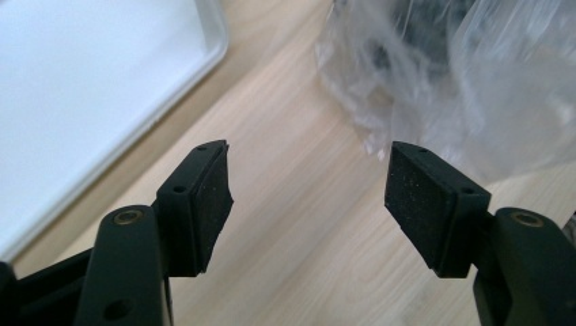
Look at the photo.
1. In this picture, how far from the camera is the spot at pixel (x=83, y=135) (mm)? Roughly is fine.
207
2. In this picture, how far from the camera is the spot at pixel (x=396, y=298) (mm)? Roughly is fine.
178
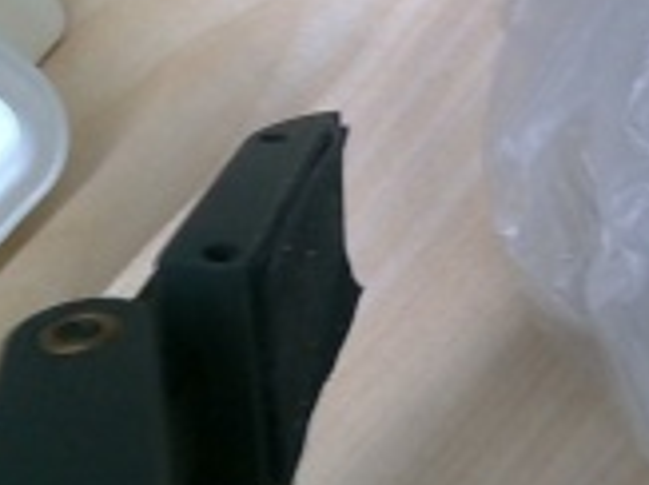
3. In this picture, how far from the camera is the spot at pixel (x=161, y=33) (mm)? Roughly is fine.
171
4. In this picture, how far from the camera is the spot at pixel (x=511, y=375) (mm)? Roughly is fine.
147
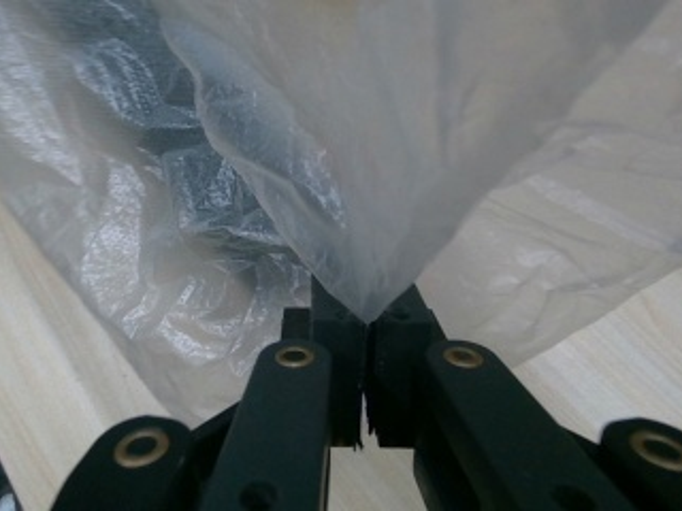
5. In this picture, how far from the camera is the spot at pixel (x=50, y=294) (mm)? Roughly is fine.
208
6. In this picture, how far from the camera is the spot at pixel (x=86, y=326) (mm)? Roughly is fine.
202
